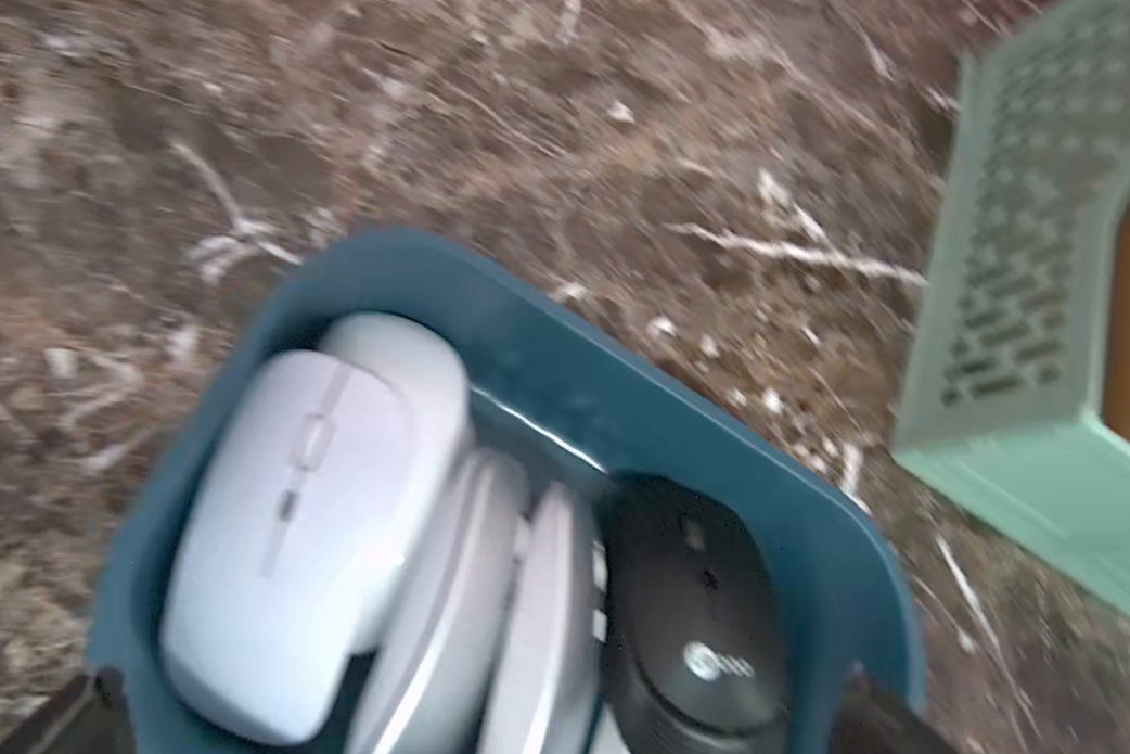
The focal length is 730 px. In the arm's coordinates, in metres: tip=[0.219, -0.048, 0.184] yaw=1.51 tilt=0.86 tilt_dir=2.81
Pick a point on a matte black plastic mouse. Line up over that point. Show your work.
Matte black plastic mouse: at (694, 651)
Spot straight below the gripper: (341, 643)
Error right in the picture ~ 0.108 m
Error up in the picture ~ -0.003 m
Picture right, in the arm's axes = (cos(yaw), sin(yaw)) = (cos(1.51), sin(1.51)) = (0.061, 0.998)
Picture up, in the arm's axes = (-sin(yaw), cos(yaw)) = (-0.998, 0.061)
Move = error right * picture right + error up * picture up = 0.108 * (0.061, 0.998) + (-0.003) * (-0.998, 0.061) = (0.010, 0.108) m
New position = tip + move = (0.219, -0.048) + (0.010, 0.108) = (0.229, 0.060) m
Distance to move = sqrt(0.010**2 + 0.108**2) = 0.108 m
Already lined up (within 0.02 m)? 0.108 >= 0.02, so no
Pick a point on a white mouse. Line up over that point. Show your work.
White mouse: at (282, 575)
Spot straight below the gripper: (341, 643)
Error right in the picture ~ -0.018 m
Error up in the picture ~ 0.017 m
Picture right, in the arm's axes = (cos(yaw), sin(yaw)) = (cos(1.51), sin(1.51)) = (0.061, 0.998)
Picture up, in the arm's axes = (-sin(yaw), cos(yaw)) = (-0.998, 0.061)
Move = error right * picture right + error up * picture up = -0.018 * (0.061, 0.998) + 0.017 * (-0.998, 0.061) = (-0.018, -0.017) m
New position = tip + move = (0.219, -0.048) + (-0.018, -0.017) = (0.201, -0.065) m
Distance to move = sqrt((-0.018)**2 + (-0.017)**2) = 0.025 m
Already lined up (within 0.02 m)? 0.025 >= 0.02, so no
